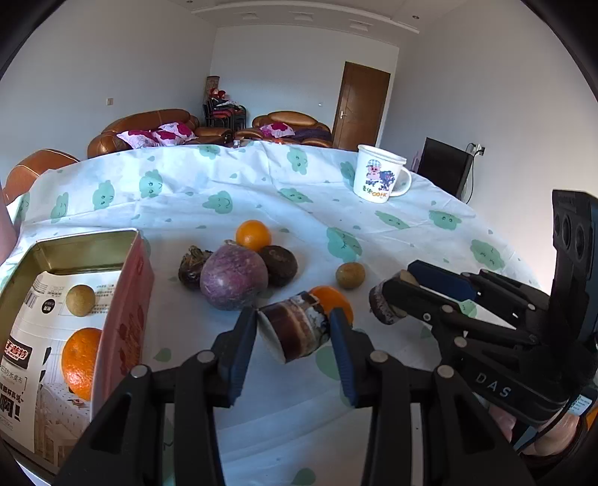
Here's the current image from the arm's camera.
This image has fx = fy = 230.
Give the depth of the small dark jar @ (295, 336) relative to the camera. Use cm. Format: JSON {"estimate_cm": 10.6}
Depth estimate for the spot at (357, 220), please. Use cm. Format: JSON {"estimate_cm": 33.0}
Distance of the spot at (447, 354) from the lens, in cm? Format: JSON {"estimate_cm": 8.1}
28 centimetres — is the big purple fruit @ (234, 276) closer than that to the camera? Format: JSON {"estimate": true}
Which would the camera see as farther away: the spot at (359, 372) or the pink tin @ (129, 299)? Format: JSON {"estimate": "pink tin @ (129, 299)"}
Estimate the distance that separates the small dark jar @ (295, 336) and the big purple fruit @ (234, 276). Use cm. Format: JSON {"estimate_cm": 6.0}
